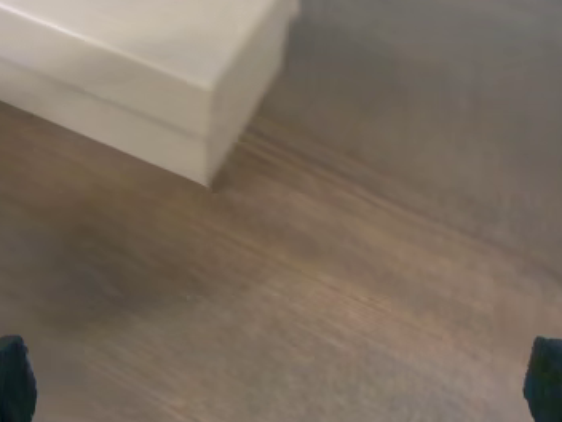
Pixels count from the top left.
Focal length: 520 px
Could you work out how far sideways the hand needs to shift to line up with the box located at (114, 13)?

Left: 3.9 inches

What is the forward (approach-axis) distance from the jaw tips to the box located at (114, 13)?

9.2 inches

